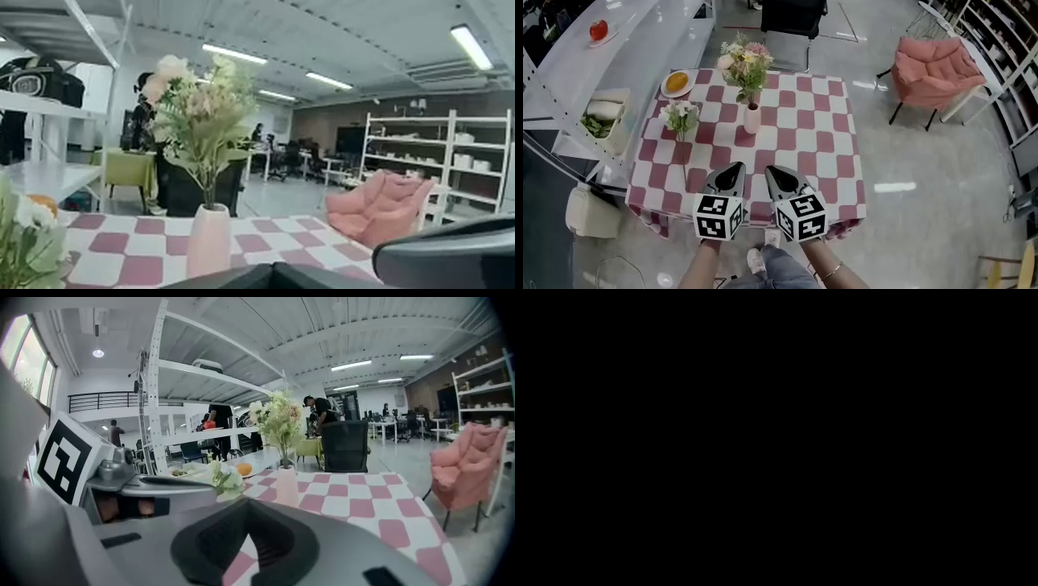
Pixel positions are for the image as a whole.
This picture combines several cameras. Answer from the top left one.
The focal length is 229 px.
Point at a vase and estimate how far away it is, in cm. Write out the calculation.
Location: (206, 240)
Edge pixels: (189, 240), (231, 240)
Apparent size = 231 - 189 = 42 px
Actual size ≈ 5.2 cm
Depth = focal length × actual size / apparent size = 229 × 5.2 / 42 = 28.4 cm
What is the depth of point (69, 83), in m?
1.15
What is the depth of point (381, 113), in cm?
489.6
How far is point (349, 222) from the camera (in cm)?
170.6
